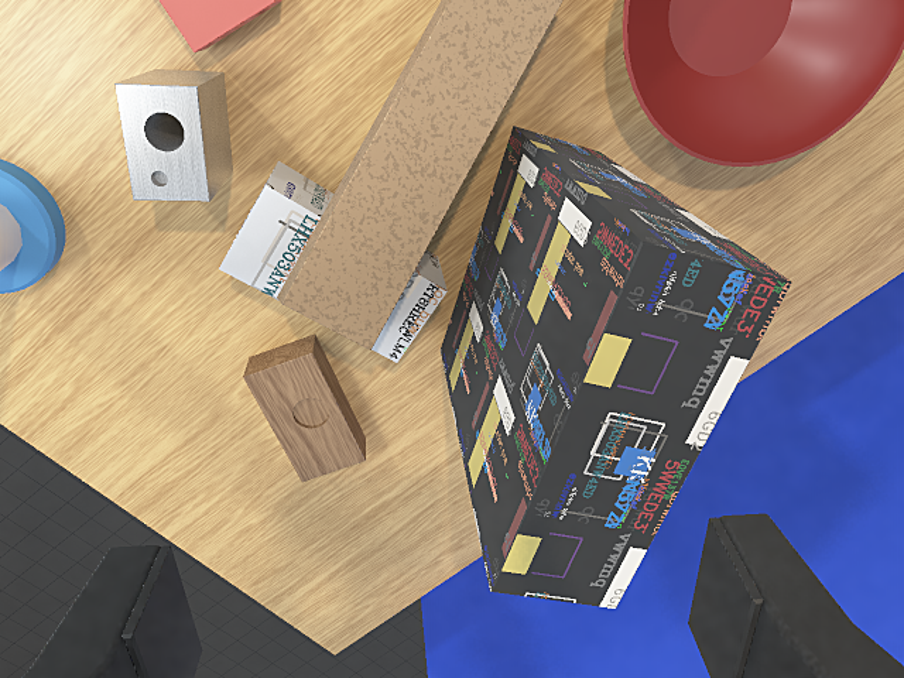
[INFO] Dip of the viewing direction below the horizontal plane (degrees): 63 deg
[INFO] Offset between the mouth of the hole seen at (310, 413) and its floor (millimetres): 4 mm
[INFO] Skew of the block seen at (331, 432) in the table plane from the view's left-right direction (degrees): 72 deg
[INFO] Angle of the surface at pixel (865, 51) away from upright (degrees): 35 deg
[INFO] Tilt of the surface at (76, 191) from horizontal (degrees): 0 deg
